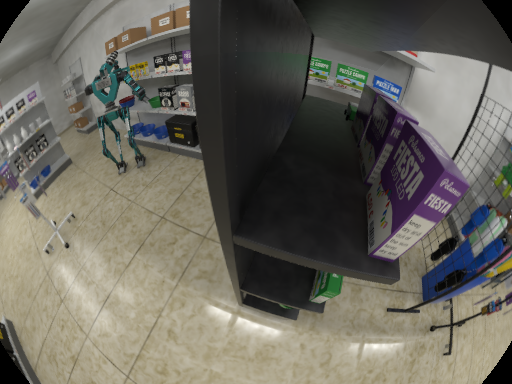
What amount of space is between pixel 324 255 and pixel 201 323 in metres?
1.038

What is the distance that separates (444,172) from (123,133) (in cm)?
377.3

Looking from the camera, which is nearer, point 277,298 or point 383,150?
point 383,150

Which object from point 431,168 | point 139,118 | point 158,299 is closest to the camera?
point 431,168

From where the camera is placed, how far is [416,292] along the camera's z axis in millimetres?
924

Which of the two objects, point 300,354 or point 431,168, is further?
point 300,354

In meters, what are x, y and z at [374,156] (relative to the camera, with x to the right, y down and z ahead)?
(0.277, -0.083, 0.349)

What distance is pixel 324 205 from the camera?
1.109 ft

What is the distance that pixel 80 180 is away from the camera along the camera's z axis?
1667 millimetres

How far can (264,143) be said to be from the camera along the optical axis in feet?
1.257

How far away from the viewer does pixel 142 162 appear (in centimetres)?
187.7

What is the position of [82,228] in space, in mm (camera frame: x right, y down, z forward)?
(-1792, 377, 1194)

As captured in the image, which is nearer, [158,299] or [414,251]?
[158,299]

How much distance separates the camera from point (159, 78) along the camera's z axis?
172.0 centimetres

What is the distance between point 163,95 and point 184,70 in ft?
1.372

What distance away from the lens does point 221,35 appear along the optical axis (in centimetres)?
9.4

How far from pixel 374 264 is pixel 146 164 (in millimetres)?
2334

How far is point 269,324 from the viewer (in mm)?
892

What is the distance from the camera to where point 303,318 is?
0.916 metres

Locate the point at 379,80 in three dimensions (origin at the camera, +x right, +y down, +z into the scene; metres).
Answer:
(0.830, -0.749, 0.830)

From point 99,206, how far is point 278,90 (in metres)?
2.078

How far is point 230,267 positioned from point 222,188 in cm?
28.1

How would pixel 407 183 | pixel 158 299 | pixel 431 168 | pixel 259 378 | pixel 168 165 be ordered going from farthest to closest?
pixel 168 165
pixel 158 299
pixel 259 378
pixel 407 183
pixel 431 168
